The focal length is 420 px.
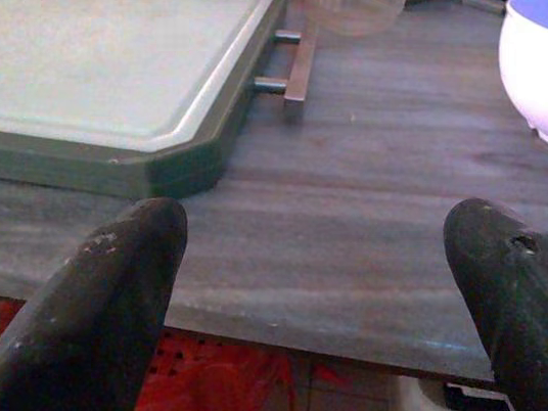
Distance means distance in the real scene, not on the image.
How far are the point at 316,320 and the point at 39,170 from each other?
124 mm

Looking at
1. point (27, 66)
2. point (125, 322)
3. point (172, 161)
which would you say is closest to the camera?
point (125, 322)

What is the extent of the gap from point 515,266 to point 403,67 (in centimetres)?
26.9

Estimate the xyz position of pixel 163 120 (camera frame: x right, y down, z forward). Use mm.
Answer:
(-49, -38, 185)

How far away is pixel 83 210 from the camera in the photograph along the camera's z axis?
0.17m

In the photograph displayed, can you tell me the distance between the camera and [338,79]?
0.28m

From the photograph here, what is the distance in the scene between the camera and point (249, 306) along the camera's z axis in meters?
0.14

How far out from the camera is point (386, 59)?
31.7 cm

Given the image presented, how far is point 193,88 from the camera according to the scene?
0.21m

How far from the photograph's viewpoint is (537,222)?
0.593 feet

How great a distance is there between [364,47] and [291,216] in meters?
0.22

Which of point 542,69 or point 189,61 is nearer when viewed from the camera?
point 542,69

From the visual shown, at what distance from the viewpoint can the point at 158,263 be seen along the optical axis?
85 millimetres

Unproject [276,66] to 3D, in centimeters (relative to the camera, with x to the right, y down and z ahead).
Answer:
(0.2, -9.4, 27.9)

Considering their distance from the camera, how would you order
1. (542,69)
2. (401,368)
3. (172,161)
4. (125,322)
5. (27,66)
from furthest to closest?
(27,66)
(542,69)
(172,161)
(401,368)
(125,322)

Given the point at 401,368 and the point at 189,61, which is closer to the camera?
the point at 401,368

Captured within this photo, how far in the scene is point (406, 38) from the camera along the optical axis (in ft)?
1.19

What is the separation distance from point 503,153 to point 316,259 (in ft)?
0.45

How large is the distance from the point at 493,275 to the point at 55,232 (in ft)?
0.49

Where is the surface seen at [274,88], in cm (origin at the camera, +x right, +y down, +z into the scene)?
(0.1, -6.7, 23.6)

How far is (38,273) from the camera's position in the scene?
0.15 metres

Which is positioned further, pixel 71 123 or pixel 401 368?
pixel 71 123

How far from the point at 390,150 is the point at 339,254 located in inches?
3.22
